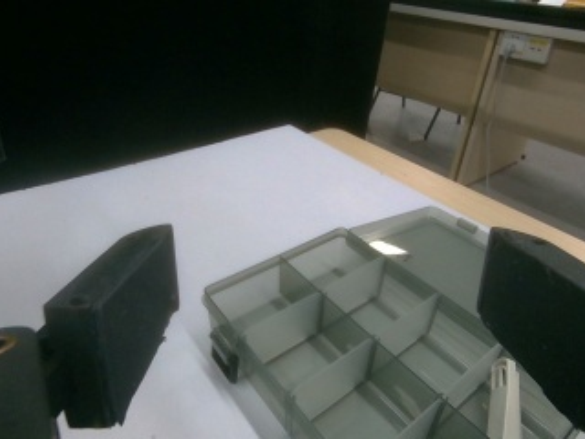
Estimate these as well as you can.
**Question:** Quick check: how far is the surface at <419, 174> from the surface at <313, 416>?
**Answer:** Looks like 39.7 centimetres.

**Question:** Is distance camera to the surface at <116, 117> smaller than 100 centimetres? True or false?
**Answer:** true

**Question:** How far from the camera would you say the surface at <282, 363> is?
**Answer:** Maybe 26.6 centimetres.

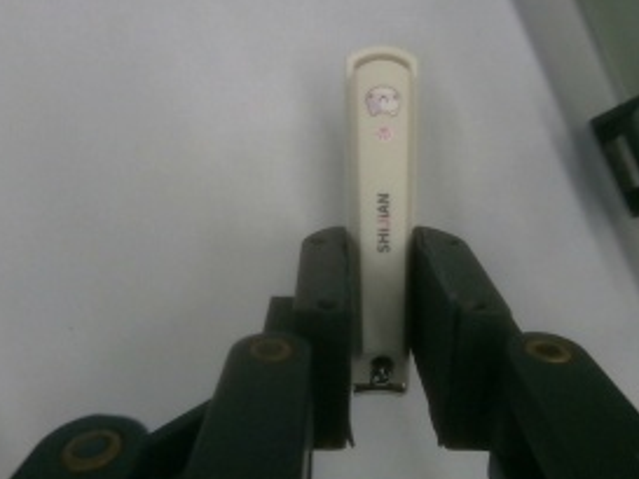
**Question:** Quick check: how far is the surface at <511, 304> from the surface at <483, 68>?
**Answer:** Looks like 6.0 centimetres.

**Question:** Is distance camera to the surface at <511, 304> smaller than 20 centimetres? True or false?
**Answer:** true

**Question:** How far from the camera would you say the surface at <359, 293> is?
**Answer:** Maybe 9.0 centimetres.

